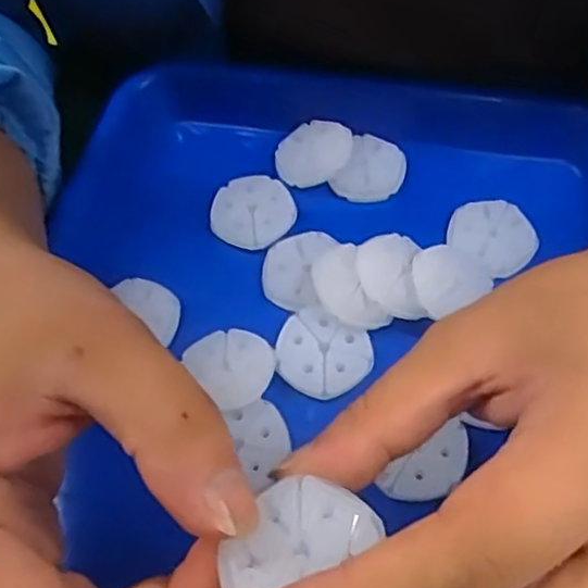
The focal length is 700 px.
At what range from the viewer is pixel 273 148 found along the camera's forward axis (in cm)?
34.2

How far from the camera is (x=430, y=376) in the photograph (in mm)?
183

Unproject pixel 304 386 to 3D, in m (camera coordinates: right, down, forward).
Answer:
(0.004, 0.036, 0.277)

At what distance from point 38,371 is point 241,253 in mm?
153

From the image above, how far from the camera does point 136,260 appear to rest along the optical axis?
31.4cm

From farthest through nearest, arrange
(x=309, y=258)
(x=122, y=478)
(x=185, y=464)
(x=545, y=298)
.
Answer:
(x=309, y=258) → (x=122, y=478) → (x=545, y=298) → (x=185, y=464)

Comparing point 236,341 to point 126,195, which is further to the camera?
point 126,195

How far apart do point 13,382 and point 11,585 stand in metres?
0.046

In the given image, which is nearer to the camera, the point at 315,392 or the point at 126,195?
the point at 315,392

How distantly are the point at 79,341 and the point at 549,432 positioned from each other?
0.112 m

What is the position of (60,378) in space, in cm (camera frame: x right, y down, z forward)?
(-5.7, 2.0, 17.4)

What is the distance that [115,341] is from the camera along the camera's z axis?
0.580 ft

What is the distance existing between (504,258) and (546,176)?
0.058 m

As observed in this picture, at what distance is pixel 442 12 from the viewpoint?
338mm

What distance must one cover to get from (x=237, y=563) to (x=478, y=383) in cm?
7.5

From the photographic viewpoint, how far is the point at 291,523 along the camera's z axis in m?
0.174

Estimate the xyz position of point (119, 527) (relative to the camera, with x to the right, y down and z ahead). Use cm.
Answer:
(-5.3, 7.1, 22.0)

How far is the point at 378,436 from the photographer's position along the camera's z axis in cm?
18.1

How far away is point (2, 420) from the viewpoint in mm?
171

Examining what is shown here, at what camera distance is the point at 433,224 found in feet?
1.142

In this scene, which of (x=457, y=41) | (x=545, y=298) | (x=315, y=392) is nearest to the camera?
(x=545, y=298)

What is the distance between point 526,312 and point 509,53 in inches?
7.70

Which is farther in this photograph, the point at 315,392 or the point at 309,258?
the point at 309,258
